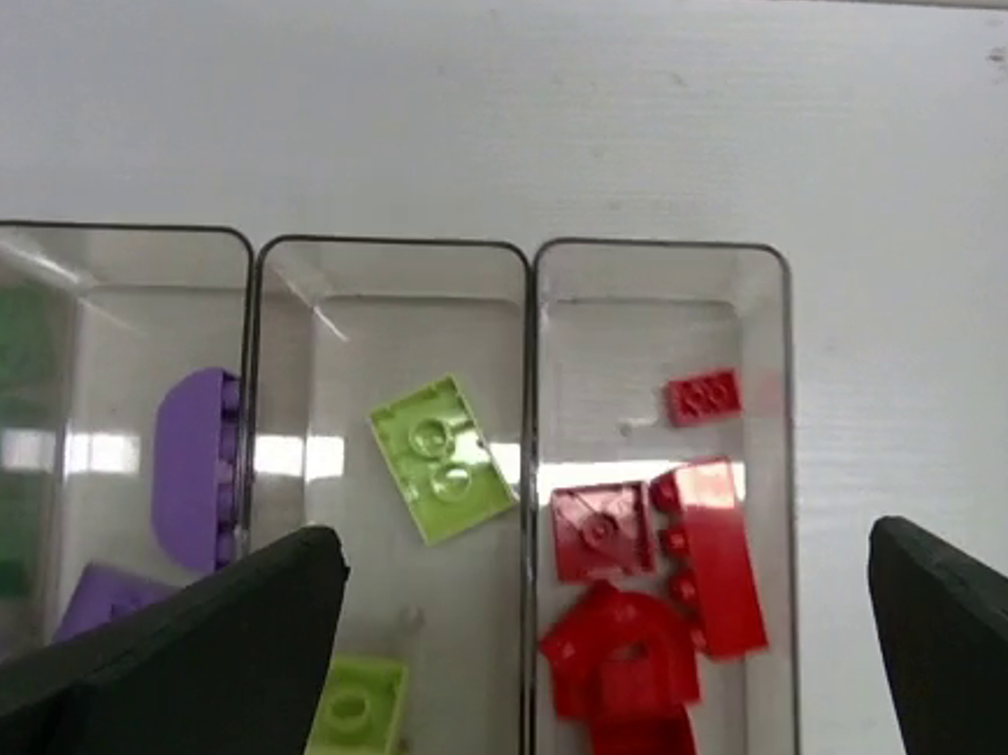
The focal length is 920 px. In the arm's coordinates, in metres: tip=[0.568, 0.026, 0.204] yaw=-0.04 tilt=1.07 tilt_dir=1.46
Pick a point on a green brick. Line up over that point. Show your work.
Green brick: pixel (428, 430)
Where the gripper would land: (565, 574)
Gap right in the picture ≈ -0.045 m
Gap up in the picture ≈ 0.047 m
Picture right, in the arm's axes = (cos(yaw), sin(yaw)) = (cos(-0.04), sin(-0.04)) = (0.999, -0.040)
Picture up, in the arm's axes = (-sin(yaw), cos(yaw)) = (0.040, 0.999)
Move = gap right * picture right + gap up * picture up = -0.045 * (0.999, -0.040) + 0.047 * (0.040, 0.999) = (-0.043, 0.049) m
New position = tip + move = (0.568, 0.026) + (-0.043, 0.049) = (0.525, 0.075) m
Distance to move = sqrt((-0.043)^2 + 0.049^2) = 0.065 m
Lined up before the move (within 0.02 m)? 0.065 >= 0.02, so no
